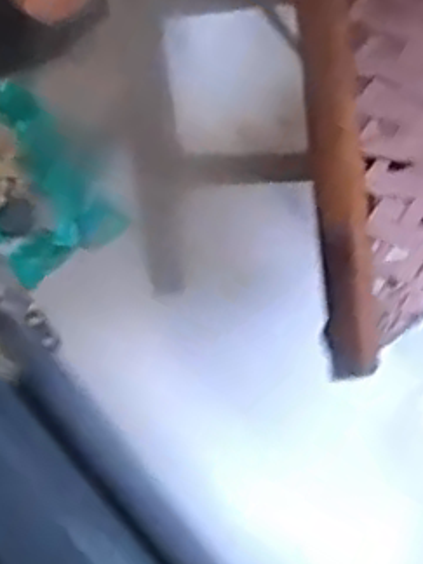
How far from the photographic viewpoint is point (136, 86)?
80.0 cm

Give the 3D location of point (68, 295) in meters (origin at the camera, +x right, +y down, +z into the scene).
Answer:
(-0.139, 0.013, 0.984)

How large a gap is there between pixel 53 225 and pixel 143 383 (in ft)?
0.624

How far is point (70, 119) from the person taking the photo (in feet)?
3.315

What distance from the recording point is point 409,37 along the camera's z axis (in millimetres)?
600

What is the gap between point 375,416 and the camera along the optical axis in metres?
0.972

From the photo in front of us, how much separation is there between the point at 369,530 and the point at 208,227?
320mm

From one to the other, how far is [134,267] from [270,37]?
10.77 inches

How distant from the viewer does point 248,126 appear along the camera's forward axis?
40.58 inches

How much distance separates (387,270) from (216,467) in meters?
0.373

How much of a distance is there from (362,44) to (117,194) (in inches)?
18.47

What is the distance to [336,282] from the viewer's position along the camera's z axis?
0.591 meters

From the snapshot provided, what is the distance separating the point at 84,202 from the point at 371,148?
467mm

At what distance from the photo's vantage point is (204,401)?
93.7 cm

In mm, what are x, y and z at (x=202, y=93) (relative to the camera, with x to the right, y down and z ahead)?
(-9, -191, 1031)

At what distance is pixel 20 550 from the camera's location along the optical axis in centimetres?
40.1

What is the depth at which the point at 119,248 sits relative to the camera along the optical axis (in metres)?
0.982

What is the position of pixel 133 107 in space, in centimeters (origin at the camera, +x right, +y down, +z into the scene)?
(-6.3, -13.9, 80.8)
